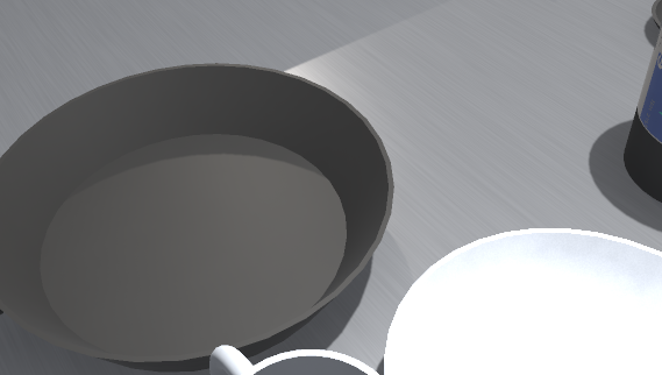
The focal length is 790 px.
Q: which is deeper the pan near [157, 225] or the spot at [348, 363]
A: the pan near [157, 225]
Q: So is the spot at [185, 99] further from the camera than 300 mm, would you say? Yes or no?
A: yes
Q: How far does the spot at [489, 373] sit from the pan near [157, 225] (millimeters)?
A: approximately 214 mm
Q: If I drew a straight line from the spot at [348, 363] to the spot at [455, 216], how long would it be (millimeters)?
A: approximately 205 mm
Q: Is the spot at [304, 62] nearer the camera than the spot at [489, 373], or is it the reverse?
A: the spot at [489, 373]
